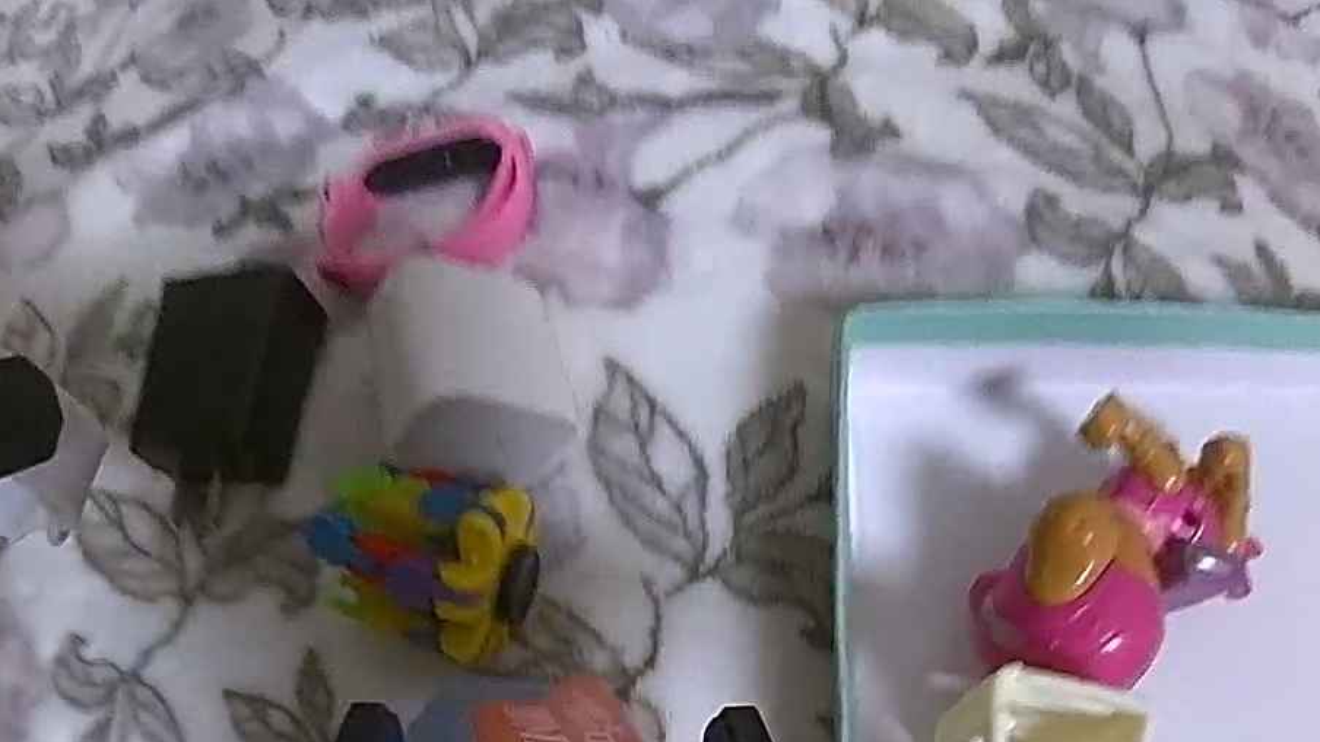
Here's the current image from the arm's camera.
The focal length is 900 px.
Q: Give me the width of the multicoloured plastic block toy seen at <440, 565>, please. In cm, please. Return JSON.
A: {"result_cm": 3.4}
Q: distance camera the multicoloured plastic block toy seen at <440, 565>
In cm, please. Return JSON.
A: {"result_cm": 17.4}
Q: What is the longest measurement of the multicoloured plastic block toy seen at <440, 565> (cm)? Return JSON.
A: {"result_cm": 4.9}
